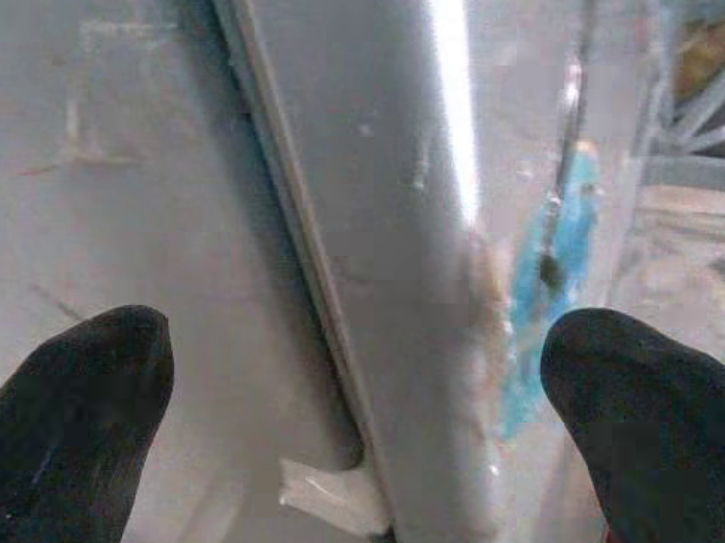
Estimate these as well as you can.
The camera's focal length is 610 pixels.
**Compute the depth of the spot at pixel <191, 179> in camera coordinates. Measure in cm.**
11.3

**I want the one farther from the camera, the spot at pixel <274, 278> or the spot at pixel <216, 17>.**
spot at pixel <274, 278>

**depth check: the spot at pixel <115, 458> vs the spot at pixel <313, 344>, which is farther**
spot at pixel <313, 344>

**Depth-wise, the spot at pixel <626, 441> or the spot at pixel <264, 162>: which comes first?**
spot at pixel <626, 441>

